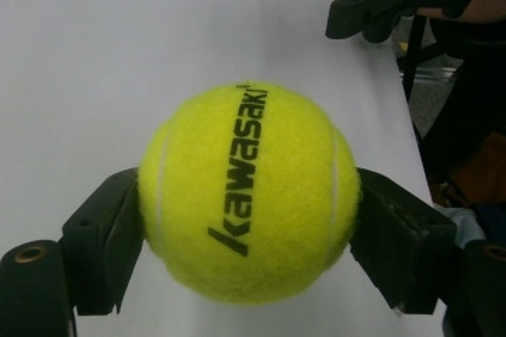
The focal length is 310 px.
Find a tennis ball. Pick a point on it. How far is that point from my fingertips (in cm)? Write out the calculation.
Where the fingertips would meet: pixel (239, 188), depth ≈ 11.4 cm
Tennis ball: pixel (248, 179), depth ≈ 5.8 cm
Forward = object depth − fingertip depth = 5.8 − 11.4 = -5.6 cm
Right of the fingertips ≈ -0.3 cm
Down from the fingertips ≈ -0.6 cm
Distance = √(forward² + right² + down²) = √((-5.6)² + (-0.3)² + (-0.6)²) = 5.6 cm
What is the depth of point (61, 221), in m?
0.197
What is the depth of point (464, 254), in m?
0.064
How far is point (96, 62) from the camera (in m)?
0.263
